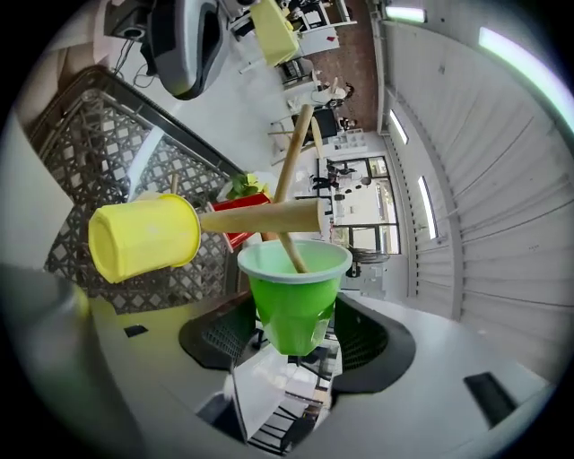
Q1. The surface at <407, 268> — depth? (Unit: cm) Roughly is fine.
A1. 295 cm

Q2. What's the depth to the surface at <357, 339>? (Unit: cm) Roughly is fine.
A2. 7 cm

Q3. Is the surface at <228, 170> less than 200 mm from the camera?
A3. no

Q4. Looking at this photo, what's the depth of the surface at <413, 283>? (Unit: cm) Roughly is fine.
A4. 274 cm

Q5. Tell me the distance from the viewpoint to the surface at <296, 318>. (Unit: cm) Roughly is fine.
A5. 7 cm

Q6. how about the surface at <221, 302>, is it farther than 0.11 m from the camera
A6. no

